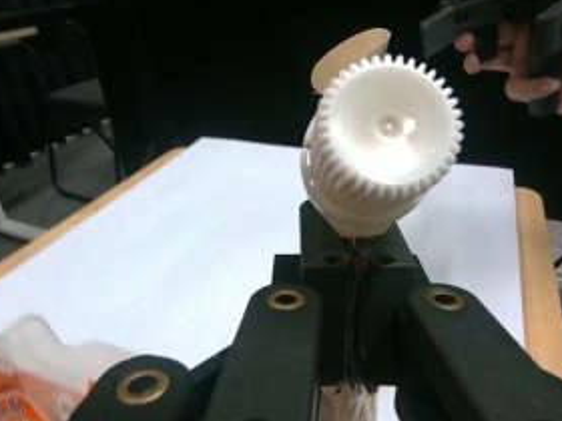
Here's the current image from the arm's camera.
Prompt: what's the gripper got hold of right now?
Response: a white plastic piece with a ridged rim

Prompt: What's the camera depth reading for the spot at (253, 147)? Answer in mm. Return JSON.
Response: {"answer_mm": 727}

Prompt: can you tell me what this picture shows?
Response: a black gripper holds a white ridged plastic piece over a table covered with a white sheet, with a clear and orange item at the lower left and part of a hand near a dark device at the upper right.

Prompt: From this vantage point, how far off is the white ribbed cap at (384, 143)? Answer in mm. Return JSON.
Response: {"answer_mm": 74}

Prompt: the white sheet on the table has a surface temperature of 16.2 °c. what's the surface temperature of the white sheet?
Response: the white sheet's surface is at 16.2 °c.

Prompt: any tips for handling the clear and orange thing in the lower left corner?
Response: pick it up gently from the side with a light grip, since it looks like thin plastic that could crumple.

